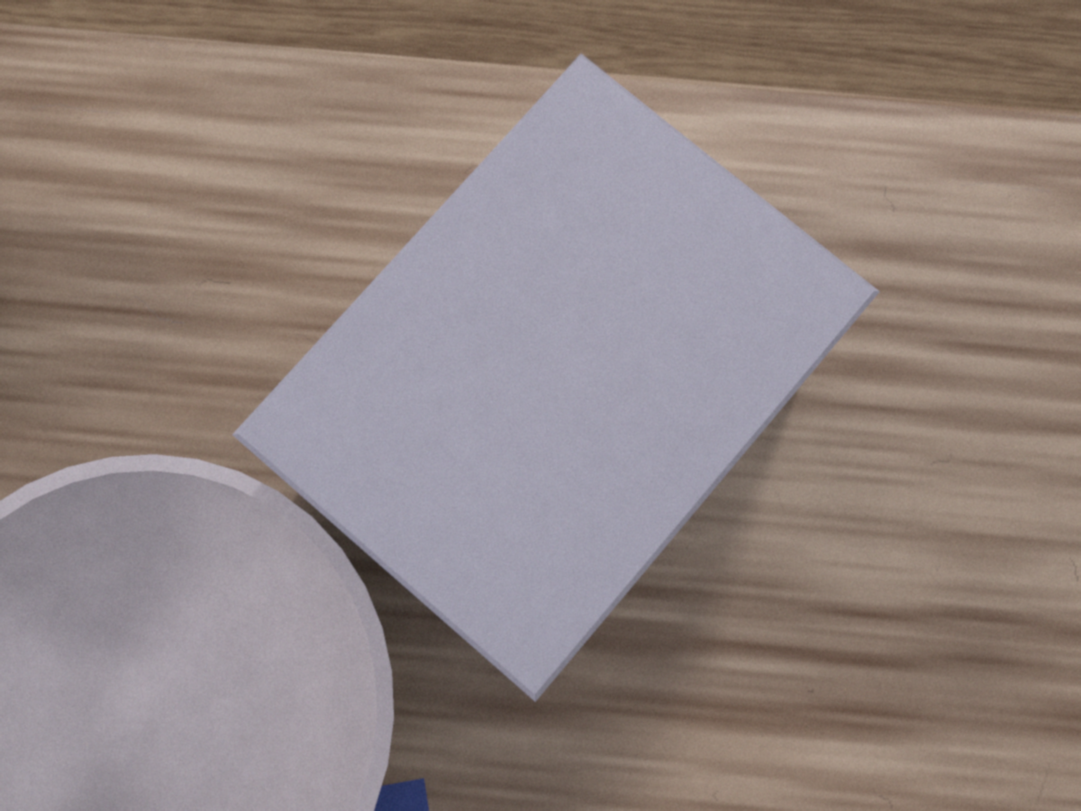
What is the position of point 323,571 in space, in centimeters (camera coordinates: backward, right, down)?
(-25.2, -4.1, 3.1)

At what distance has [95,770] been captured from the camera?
26.1 cm

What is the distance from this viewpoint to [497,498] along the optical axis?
21.1cm

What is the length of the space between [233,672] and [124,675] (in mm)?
22

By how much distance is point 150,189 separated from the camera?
0.29 m

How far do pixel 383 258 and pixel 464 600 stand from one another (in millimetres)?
102

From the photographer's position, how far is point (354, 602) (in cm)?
24.1

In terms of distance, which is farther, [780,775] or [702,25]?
[702,25]

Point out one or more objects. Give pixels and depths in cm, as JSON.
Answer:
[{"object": "box", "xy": [556, 373], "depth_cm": 21.4}]

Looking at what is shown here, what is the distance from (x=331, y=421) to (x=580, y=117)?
0.214 feet

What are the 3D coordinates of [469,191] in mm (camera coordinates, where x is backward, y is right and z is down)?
(-220, -12, -35)

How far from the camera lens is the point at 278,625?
26.6cm

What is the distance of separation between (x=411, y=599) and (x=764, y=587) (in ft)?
0.24

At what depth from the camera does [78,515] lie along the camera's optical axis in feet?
0.84

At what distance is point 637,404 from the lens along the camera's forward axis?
213mm

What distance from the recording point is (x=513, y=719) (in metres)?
0.27

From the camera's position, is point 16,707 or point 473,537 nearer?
point 473,537

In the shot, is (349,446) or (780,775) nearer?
(349,446)
